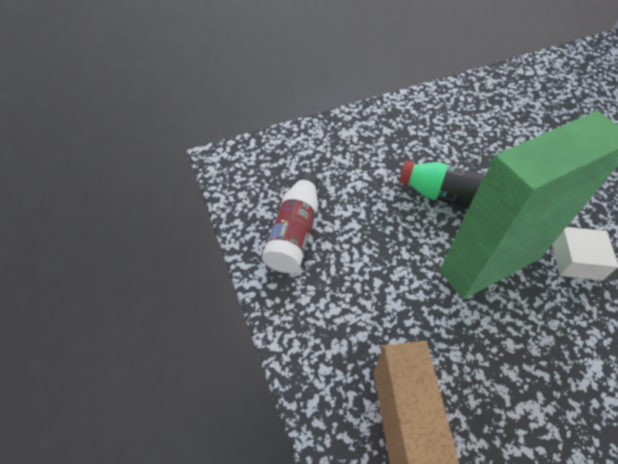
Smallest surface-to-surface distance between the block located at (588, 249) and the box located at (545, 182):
1.7 cm
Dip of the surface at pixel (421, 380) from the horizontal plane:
0 deg
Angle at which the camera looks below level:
55 deg
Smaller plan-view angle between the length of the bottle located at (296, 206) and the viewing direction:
15 deg
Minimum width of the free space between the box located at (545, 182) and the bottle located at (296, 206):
15.7 cm
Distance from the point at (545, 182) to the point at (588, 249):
20.8 cm
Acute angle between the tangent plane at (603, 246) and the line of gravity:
90 deg
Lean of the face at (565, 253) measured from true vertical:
1 deg
